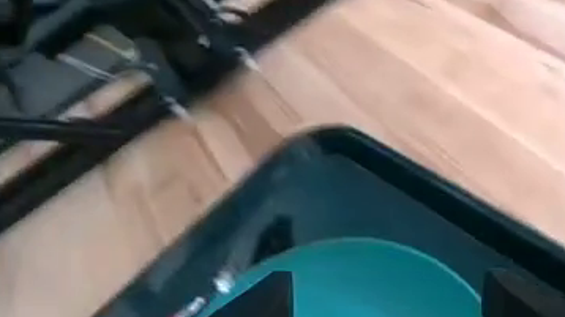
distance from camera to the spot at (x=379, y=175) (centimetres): 43.9
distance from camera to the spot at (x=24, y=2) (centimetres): 35.5
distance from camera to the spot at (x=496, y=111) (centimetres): 43.1
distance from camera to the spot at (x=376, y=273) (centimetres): 35.6
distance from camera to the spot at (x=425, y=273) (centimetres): 32.8
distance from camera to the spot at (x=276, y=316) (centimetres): 8.4
